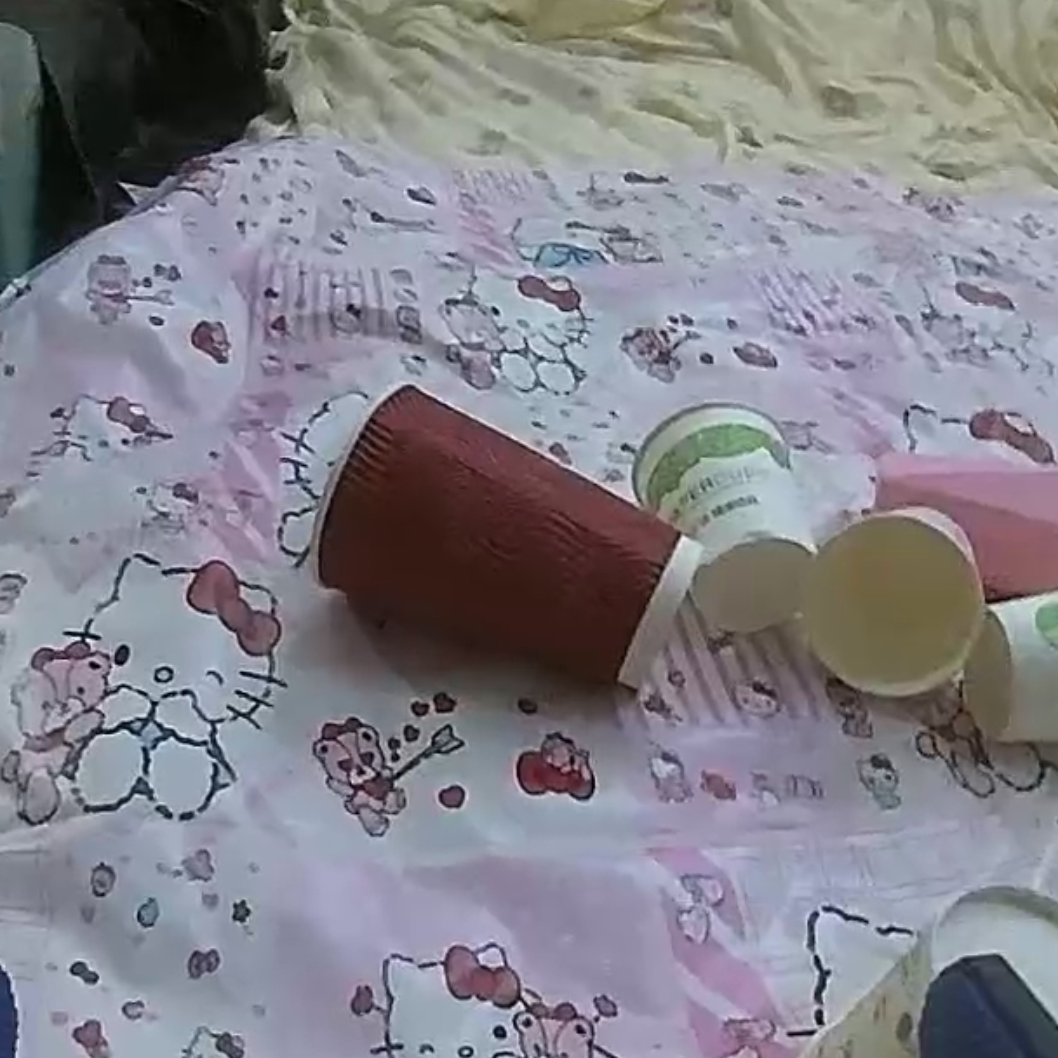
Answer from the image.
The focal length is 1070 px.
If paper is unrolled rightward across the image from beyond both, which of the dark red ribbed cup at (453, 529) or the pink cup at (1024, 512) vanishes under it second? the pink cup
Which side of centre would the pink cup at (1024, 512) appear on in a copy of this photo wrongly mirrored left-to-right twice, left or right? right
